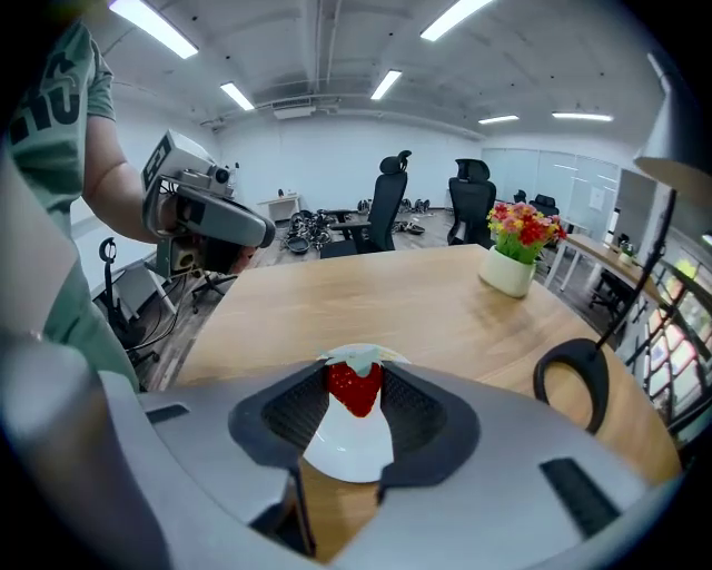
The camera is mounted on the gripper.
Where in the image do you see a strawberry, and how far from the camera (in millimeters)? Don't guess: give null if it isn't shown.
x=355, y=390, 89 millimeters
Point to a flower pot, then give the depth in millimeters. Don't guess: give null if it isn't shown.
x=510, y=274, 278 millimeters
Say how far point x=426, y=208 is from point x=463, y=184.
About 4383 millimeters.
